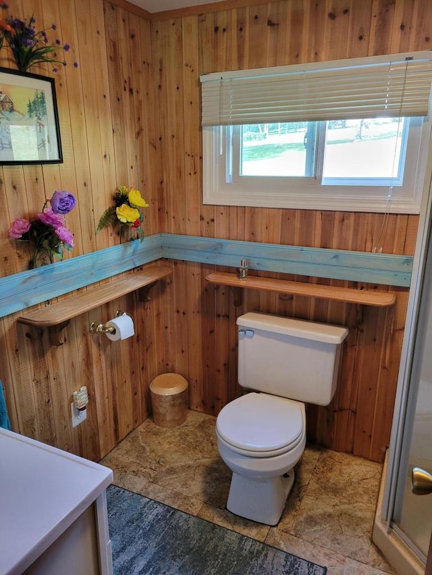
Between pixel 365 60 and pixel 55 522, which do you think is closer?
pixel 55 522

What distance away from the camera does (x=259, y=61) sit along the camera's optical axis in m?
2.19

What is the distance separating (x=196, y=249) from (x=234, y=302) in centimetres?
37

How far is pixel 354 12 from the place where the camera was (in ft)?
6.43

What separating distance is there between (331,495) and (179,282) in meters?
1.40

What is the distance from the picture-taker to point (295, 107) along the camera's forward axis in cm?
214

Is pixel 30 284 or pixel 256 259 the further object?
pixel 256 259

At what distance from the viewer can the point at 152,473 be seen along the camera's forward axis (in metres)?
2.36

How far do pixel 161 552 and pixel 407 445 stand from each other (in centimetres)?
110

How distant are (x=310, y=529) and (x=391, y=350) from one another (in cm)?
92

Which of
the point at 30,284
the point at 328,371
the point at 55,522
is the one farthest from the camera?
the point at 328,371

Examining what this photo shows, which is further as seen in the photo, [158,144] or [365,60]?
[158,144]

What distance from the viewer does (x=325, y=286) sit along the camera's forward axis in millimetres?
2301

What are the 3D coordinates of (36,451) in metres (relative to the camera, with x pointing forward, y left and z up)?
(1.23, 0.49, -0.45)

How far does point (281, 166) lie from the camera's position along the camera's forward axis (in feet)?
7.66

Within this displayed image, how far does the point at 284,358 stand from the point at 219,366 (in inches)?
22.8

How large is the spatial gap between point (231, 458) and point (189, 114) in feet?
5.70

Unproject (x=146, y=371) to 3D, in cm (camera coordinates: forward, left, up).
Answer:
(277, 42, -52)

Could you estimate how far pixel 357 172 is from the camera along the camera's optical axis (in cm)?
218

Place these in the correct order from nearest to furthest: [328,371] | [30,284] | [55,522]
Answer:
[55,522] → [30,284] → [328,371]

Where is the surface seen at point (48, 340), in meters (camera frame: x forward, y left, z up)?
(2.00, 0.74, -0.23)

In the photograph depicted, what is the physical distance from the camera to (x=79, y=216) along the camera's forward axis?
6.84 feet

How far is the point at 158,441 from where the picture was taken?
8.57 ft
